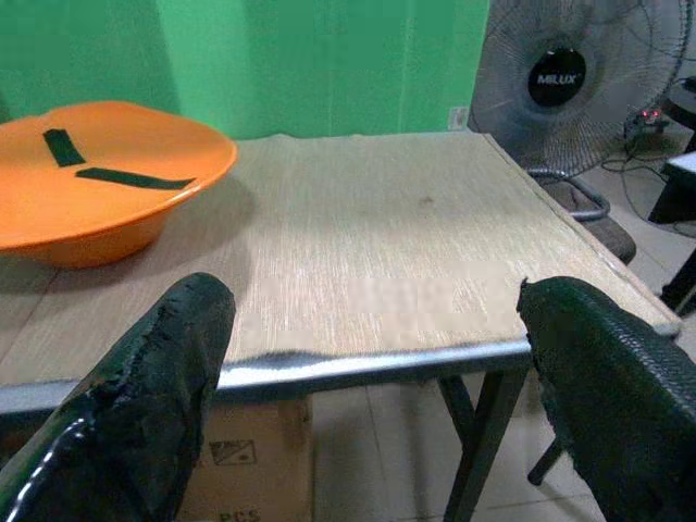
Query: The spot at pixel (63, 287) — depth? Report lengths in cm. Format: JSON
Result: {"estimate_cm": 28.8}
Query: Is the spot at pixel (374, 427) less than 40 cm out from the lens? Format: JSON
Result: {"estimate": false}
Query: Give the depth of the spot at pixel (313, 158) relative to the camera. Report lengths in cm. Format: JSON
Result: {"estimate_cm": 45.9}
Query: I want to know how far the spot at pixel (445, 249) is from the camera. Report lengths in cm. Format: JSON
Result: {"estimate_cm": 32.9}
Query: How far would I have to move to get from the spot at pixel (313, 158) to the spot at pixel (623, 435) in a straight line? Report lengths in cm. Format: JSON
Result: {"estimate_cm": 42.0}
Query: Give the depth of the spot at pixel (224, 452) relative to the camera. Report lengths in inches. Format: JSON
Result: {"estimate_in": 19.2}
